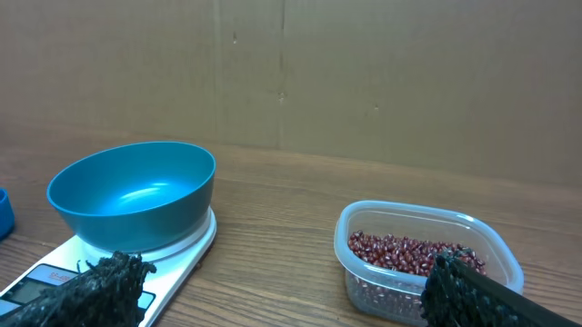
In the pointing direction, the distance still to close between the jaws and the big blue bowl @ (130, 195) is 260 mm.
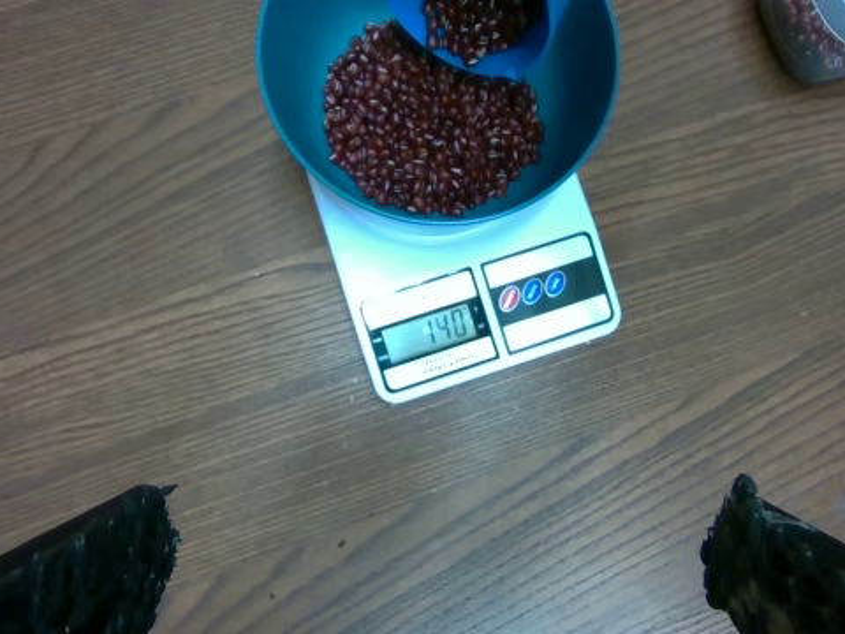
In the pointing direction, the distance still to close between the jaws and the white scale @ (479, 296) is 237 mm.
